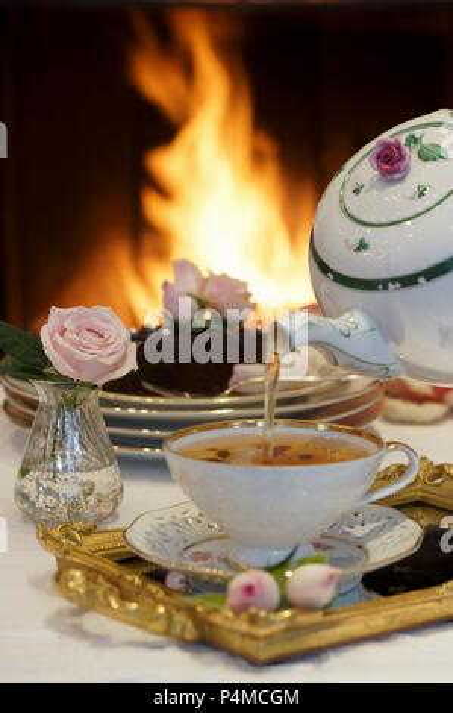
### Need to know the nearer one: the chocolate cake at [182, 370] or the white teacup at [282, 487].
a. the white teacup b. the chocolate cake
a.

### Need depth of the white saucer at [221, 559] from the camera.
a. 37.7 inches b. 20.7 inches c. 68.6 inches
a.

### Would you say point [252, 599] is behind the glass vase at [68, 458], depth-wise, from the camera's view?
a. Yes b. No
b.

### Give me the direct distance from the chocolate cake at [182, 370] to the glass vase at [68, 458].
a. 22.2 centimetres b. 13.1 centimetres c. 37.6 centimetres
a.

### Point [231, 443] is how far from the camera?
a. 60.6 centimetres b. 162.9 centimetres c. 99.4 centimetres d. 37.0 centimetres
c.

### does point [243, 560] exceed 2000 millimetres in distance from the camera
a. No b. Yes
a.

